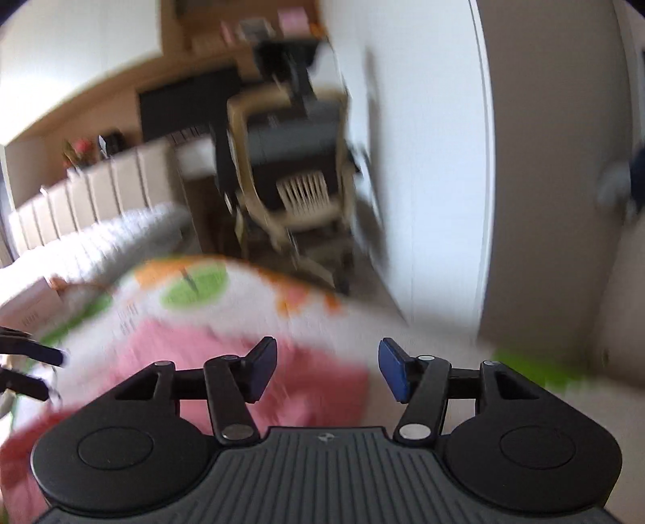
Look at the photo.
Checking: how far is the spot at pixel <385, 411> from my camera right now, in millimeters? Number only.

225

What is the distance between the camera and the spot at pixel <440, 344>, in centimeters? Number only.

28.0

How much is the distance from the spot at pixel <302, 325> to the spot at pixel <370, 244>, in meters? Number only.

1.192

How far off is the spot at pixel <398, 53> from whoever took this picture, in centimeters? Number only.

63.7

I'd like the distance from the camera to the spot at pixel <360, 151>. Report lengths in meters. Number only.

1.306

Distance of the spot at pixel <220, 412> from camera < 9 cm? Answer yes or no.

Yes

